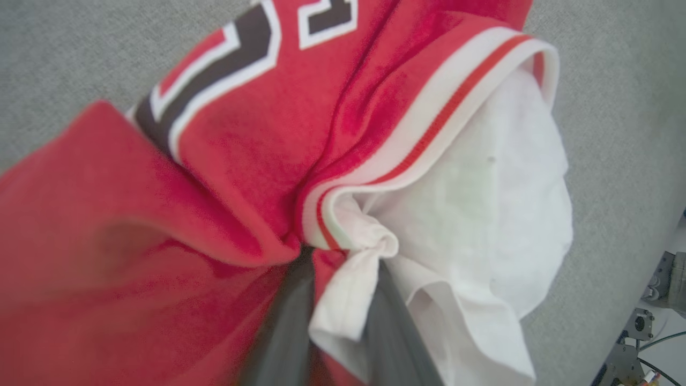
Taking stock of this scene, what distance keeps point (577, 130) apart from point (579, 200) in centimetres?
3.6

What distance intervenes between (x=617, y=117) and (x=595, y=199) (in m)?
0.052

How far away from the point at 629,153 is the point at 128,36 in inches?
9.84

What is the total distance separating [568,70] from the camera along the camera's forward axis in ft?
0.433

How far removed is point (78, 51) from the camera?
3.41 inches

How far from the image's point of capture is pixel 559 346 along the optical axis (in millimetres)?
125

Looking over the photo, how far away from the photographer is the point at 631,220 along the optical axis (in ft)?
0.462

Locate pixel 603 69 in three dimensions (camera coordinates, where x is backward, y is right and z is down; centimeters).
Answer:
(-14.0, 14.7, -6.5)

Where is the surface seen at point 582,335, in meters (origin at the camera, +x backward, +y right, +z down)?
(-0.128, 0.124, 0.078)

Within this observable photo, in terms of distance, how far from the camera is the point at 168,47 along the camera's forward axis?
9.2cm

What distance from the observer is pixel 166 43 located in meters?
0.092

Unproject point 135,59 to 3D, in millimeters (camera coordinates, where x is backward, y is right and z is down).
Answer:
(-90, -73, -44)

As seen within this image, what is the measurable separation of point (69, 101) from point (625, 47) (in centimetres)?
27.6

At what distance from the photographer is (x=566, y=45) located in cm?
13.3

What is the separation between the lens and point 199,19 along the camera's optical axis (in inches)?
3.73

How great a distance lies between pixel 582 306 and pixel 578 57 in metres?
0.131

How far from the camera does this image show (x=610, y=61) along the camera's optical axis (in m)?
0.142
